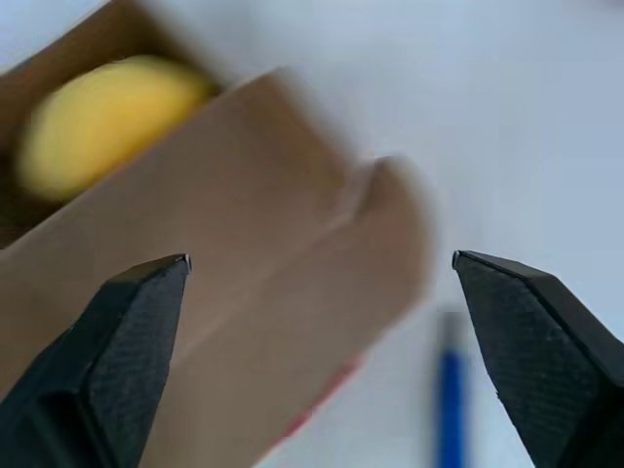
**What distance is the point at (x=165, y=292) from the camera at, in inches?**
3.3

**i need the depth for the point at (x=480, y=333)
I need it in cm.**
8.9

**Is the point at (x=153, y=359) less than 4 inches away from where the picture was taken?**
Yep.

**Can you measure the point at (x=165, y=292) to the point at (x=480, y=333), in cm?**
7.2

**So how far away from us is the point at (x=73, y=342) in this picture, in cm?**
6.0

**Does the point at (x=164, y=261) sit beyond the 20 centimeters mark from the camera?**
Nope.

